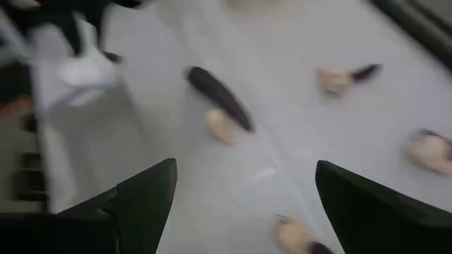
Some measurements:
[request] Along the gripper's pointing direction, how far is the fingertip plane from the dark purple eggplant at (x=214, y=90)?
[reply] 30.7 cm
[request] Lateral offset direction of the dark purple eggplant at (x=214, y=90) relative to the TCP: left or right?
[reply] Left
